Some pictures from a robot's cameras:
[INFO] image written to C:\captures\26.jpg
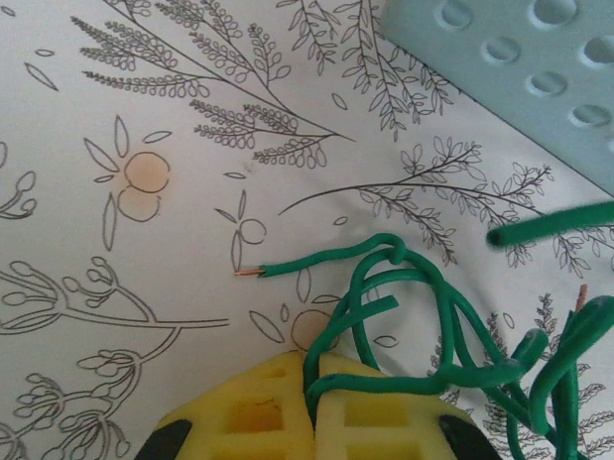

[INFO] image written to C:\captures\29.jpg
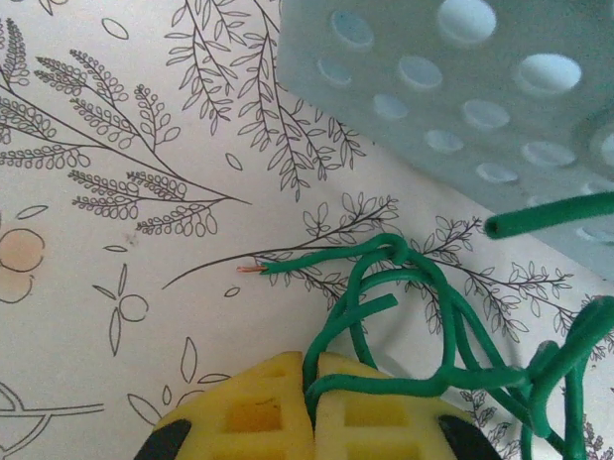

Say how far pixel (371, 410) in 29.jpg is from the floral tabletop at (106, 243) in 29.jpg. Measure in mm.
~71 mm

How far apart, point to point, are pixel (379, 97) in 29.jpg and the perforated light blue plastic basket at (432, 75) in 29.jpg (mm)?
I get 17 mm.

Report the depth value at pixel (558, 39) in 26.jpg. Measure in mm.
Estimated at 84 mm.

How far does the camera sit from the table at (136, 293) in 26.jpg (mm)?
Close to 90 mm.

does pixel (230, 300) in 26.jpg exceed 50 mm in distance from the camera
yes

